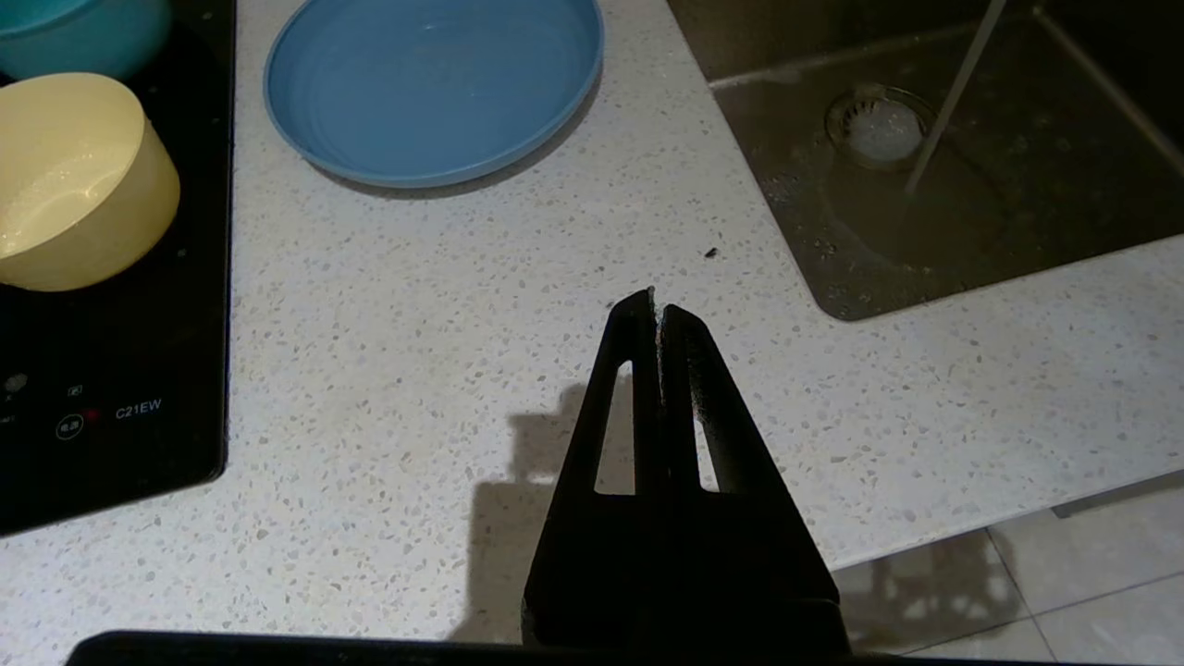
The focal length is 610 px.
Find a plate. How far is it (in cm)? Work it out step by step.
Position in the image: (435, 84)
Edge pixels: (264, 95), (592, 95)
Size in the image = 592 - 264 = 328 px
Actual size ≈ 18.7 cm
Depth = focal length * actual size / size in the image = 610 * 18.7 / 328 = 34.8 cm
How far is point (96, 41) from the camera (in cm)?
36.1
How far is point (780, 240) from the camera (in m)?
0.313
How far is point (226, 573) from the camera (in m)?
0.261
